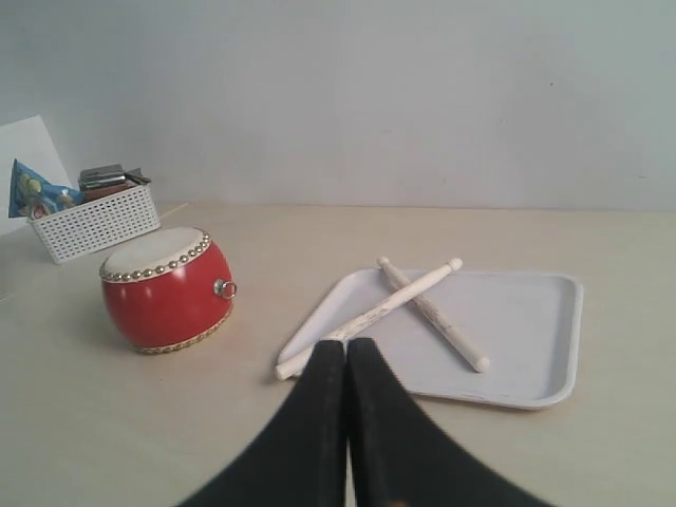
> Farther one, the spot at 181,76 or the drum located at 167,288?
The spot at 181,76, I'd say.
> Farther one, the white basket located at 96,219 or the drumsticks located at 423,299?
The white basket, I'd say.
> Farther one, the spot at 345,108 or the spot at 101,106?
The spot at 101,106, I'd say.
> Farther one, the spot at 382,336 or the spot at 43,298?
The spot at 43,298, I'd say.
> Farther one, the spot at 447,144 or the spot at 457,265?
The spot at 447,144, I'd say.
